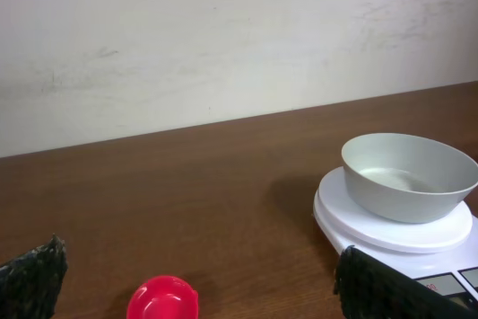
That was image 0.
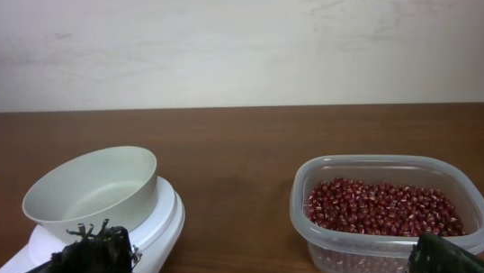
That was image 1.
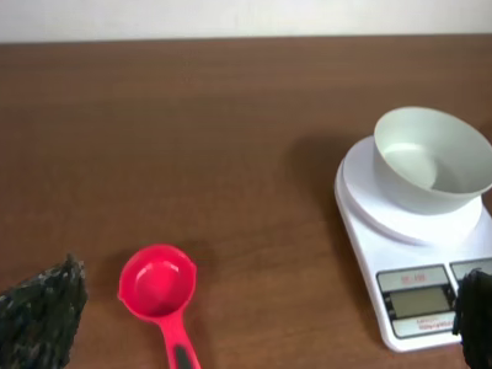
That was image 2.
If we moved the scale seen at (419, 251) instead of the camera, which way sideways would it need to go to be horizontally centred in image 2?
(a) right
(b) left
b
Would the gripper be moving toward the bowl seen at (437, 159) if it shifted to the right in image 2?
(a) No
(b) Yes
b
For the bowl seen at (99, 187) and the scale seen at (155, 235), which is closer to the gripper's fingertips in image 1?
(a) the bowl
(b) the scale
b
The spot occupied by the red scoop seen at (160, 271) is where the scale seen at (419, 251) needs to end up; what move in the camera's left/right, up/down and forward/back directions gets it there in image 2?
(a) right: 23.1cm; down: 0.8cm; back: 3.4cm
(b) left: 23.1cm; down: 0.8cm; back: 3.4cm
b
